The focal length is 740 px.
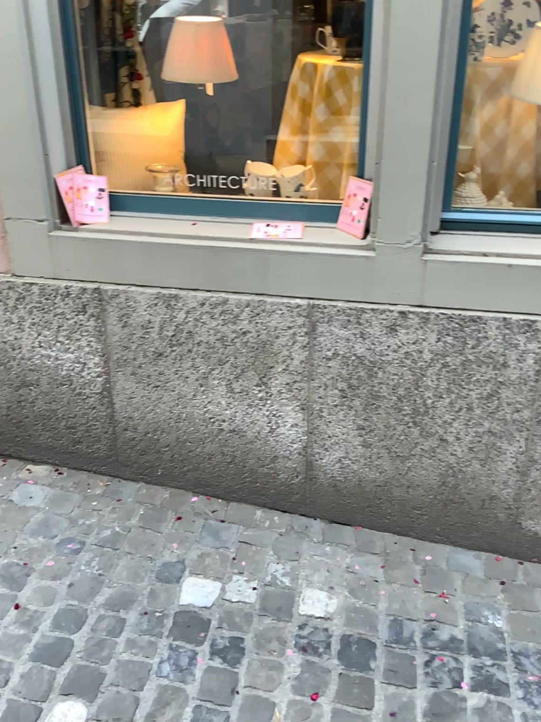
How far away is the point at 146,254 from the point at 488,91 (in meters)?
1.08

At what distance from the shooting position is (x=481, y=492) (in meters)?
2.18

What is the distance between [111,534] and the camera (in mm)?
2196

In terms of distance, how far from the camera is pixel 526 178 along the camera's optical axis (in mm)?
2278

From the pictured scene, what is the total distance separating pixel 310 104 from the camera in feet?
7.55

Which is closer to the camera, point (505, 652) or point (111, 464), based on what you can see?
point (505, 652)

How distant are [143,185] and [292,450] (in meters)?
0.93

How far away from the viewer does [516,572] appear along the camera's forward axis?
2194 mm

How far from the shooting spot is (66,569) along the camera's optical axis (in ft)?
6.75

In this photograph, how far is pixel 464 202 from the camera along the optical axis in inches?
84.8

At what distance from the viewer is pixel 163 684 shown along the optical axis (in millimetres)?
1779

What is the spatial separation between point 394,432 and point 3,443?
128cm

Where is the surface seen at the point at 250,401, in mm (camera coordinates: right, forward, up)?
(-58, 2208, -120)

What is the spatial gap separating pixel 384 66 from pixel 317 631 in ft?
4.66

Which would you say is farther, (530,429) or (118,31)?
(118,31)

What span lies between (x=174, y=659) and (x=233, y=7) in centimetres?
277

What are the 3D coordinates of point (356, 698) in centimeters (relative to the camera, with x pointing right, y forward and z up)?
(20, 179, -80)

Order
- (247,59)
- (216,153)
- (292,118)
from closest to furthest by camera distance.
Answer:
(292,118), (247,59), (216,153)

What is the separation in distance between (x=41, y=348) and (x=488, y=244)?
1358 mm

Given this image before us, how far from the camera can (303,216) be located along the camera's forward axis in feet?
6.90

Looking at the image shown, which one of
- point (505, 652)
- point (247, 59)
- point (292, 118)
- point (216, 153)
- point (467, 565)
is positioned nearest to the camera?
point (505, 652)

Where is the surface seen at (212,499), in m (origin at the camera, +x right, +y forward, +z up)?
(-0.18, 2.37, -0.44)
